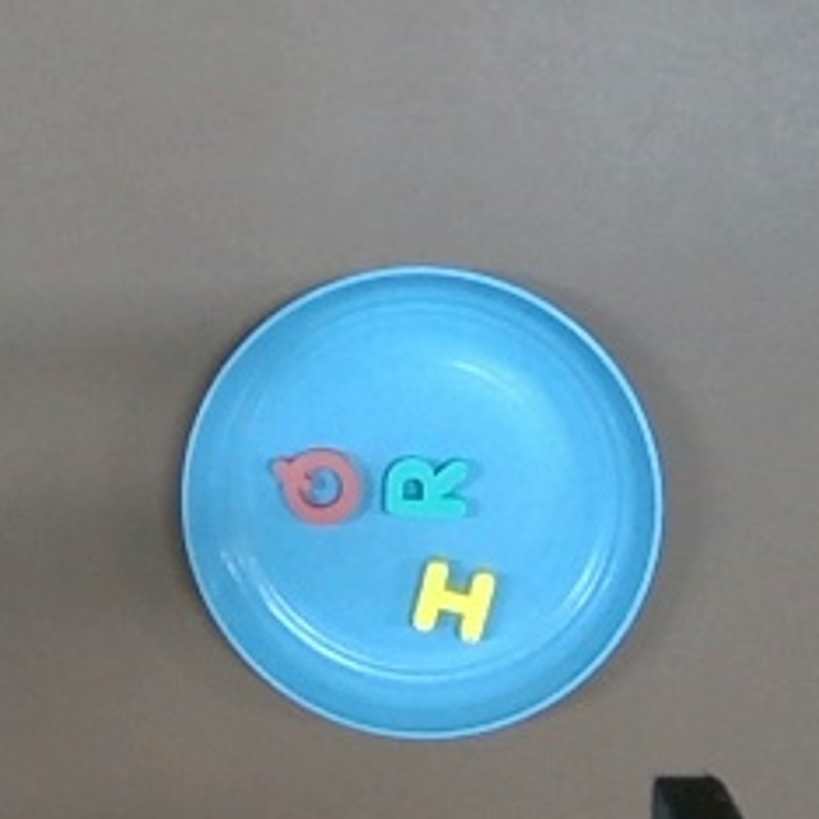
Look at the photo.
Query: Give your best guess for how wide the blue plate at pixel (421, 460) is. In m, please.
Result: 0.197 m wide.
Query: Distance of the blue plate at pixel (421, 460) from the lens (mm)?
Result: Roughly 570 mm from the viewpoint.
